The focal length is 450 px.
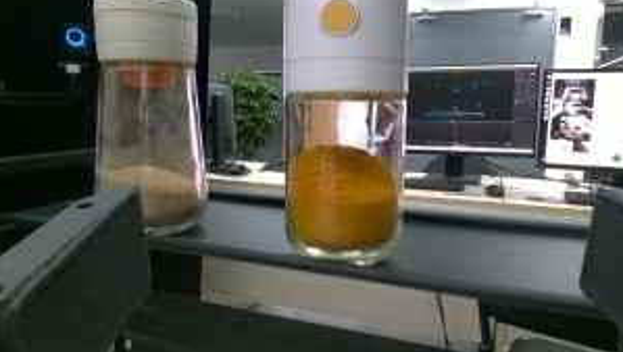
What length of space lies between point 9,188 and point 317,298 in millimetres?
1078

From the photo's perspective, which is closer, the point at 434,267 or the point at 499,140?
the point at 434,267

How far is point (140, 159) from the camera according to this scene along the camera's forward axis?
25.6 cm

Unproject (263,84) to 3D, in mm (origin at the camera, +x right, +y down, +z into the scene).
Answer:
(-438, -847, 4197)

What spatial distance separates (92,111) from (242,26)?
282.2cm

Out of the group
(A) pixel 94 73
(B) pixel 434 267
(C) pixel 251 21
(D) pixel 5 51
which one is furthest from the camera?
(C) pixel 251 21

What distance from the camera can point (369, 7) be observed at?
19.9 centimetres

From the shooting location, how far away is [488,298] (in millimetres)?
181

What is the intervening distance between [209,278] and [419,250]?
1.767 m

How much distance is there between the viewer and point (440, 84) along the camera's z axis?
179.4cm

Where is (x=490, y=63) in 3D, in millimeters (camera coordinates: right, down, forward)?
(1327, -833, 3307)

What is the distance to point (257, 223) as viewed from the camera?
286 millimetres

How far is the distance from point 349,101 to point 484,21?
11.579 feet

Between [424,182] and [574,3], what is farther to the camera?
[574,3]

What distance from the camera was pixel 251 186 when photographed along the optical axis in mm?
1761

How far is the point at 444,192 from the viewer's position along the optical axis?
158.2 centimetres

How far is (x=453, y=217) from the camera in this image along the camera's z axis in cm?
30.3
